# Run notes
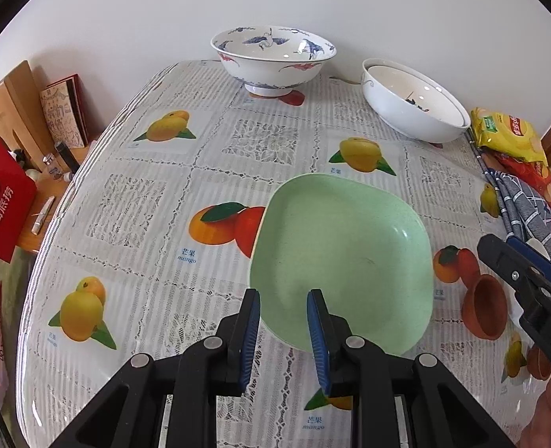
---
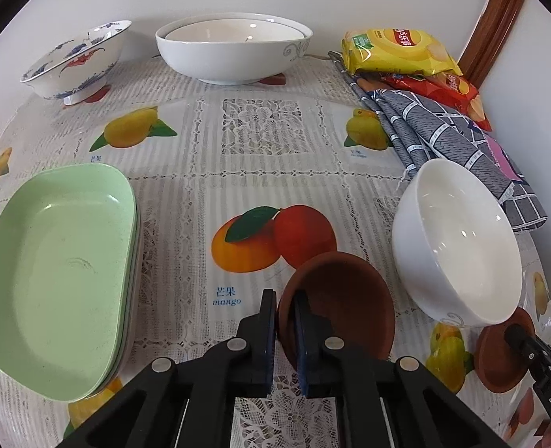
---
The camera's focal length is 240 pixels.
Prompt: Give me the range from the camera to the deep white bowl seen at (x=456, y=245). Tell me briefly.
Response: 6.4 in, roughly.

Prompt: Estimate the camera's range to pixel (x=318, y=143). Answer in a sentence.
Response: It's roughly 8.5 in from the lens.

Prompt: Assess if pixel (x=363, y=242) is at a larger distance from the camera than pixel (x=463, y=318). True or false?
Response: true

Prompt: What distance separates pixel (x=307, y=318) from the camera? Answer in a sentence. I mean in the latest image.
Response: I'd say 3.6 in.

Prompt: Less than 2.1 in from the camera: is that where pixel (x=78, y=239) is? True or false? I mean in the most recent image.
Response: false

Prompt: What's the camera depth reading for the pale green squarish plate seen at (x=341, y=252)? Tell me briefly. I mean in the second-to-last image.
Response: 7.8 in from the camera.

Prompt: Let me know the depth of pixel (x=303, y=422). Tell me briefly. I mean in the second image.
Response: About 4.1 in.

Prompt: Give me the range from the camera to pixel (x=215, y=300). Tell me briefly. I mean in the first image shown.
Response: Estimated at 7.2 in.

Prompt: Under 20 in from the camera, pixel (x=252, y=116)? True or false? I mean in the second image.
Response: true

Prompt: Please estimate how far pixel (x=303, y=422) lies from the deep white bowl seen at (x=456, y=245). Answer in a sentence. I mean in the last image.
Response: The distance is about 7.0 in.

